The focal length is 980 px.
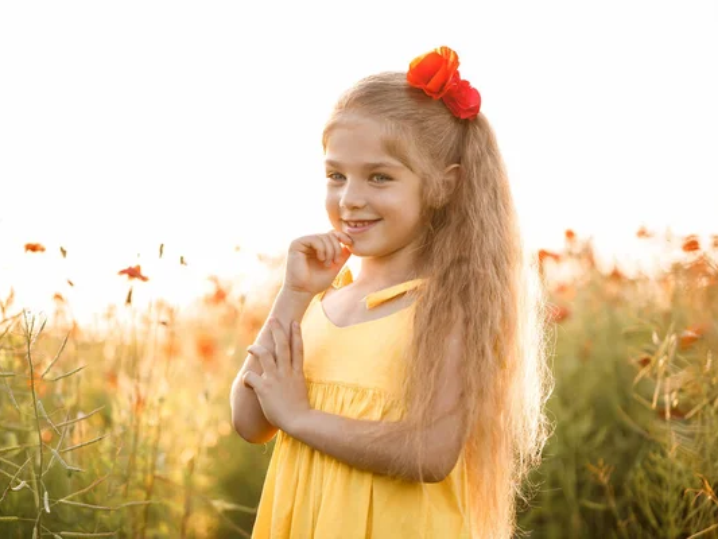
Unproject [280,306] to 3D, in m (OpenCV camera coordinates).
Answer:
(-0.17, 0.08, 2.15)

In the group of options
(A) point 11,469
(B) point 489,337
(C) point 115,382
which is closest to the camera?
(B) point 489,337

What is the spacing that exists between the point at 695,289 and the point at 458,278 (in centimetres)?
174

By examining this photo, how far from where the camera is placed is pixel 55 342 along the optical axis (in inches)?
150

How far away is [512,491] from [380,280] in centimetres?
66

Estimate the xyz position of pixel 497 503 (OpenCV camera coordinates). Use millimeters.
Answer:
(320, 539, 2254)

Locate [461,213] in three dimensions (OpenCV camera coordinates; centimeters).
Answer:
(23, -12, 217)

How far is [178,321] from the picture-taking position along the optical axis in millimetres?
3409

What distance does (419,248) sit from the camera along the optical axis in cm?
217

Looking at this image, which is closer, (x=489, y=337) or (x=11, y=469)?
(x=489, y=337)

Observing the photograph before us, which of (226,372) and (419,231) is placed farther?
(226,372)

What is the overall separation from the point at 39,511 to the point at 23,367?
102 cm

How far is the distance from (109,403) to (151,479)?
2.50ft

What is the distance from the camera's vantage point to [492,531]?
2.30 m

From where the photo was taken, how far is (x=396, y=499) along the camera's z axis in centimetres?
201

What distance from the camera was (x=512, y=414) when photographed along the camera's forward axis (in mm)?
2176

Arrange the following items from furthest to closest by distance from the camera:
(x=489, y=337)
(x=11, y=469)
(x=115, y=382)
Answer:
(x=115, y=382) > (x=11, y=469) > (x=489, y=337)

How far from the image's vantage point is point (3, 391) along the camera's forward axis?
9.68ft

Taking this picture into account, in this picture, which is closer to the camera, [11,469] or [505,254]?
[505,254]

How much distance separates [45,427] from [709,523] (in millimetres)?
2137

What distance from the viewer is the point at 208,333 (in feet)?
12.2

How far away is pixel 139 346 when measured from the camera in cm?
338

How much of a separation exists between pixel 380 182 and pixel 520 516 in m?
2.18
